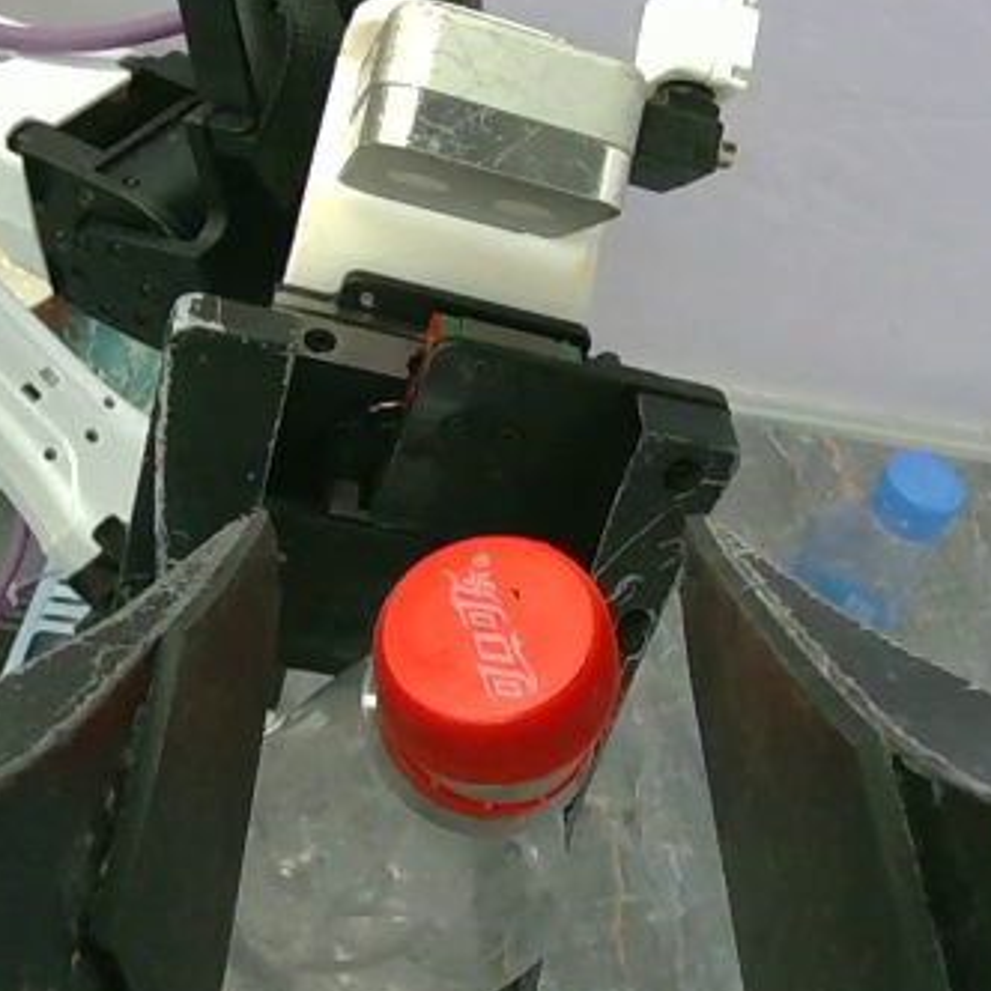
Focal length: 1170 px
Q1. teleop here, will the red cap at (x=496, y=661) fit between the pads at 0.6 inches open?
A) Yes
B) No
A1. B

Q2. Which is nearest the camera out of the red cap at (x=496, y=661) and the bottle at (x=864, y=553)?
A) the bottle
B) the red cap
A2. B

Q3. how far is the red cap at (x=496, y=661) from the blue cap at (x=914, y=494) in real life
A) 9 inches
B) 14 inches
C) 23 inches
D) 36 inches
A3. B

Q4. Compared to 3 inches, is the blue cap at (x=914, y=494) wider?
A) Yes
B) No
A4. B

